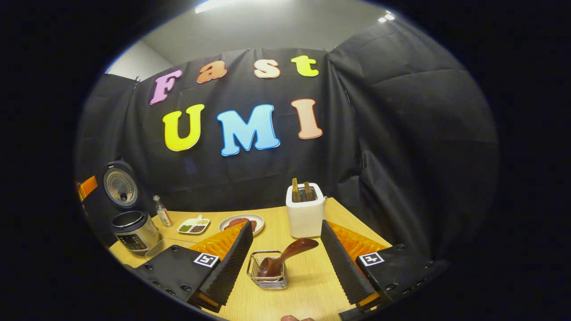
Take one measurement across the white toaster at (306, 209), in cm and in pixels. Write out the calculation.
Actual size ≈ 11.5 cm
Edges: (287, 211), (324, 209)
Size in the image = √((324 - 287)² + (211 - 209)²) = 37 px
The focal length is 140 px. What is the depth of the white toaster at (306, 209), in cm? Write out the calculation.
Distance from the camera = focal length · actual size / size in the image = 140 · 11.5 / 37 = 43.5 cm
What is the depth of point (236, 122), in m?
0.797
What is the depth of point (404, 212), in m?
0.526
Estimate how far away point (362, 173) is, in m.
0.839
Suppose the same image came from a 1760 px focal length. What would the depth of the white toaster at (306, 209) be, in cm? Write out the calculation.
Distance from the camera = focal length · actual size / size in the image = 1760 · 11.5 / 37 = 547.0 cm
